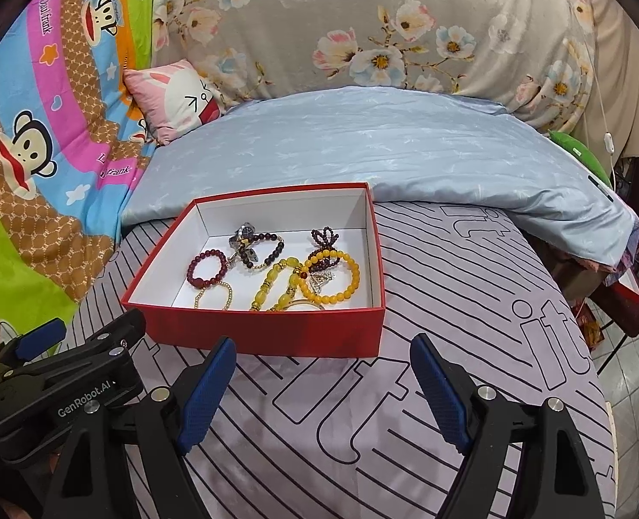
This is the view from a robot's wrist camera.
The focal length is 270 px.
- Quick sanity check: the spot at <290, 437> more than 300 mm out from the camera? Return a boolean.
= false
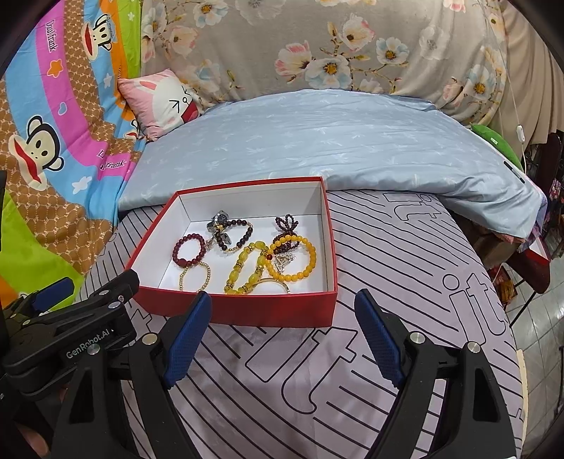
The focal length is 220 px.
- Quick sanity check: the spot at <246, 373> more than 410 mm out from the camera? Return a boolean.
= false
